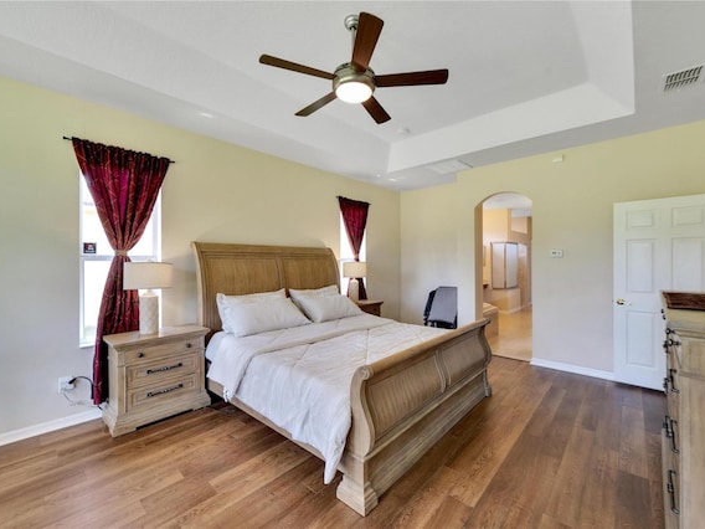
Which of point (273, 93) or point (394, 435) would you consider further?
point (273, 93)

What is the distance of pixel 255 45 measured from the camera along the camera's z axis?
8.61 feet

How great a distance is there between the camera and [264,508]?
180cm

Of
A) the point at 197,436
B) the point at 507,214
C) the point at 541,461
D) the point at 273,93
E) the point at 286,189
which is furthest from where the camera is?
the point at 507,214

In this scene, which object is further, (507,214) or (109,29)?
(507,214)

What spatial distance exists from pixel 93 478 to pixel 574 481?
3.08 metres

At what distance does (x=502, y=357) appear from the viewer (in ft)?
14.7

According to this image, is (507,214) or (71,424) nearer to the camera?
(71,424)

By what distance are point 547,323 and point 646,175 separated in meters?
2.02

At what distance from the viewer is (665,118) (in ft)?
9.94

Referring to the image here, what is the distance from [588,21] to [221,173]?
11.9 feet

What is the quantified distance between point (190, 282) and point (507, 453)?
3345 mm

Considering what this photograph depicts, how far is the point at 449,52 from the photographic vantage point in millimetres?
2644

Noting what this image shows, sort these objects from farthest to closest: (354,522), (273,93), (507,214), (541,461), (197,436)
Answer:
(507,214)
(273,93)
(197,436)
(541,461)
(354,522)

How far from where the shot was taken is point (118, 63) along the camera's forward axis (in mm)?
2467

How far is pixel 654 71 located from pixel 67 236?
496cm

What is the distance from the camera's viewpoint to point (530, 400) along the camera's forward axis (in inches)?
120

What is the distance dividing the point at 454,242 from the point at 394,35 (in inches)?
149

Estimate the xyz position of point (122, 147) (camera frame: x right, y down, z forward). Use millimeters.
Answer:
(-2157, -1106, 3031)

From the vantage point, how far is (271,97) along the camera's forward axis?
3.29 meters

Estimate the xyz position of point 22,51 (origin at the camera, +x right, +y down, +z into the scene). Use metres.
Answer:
(-2.24, -1.45, 2.22)

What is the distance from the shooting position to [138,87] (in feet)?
8.61

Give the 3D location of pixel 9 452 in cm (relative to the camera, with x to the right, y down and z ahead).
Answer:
(-249, 137, 238)
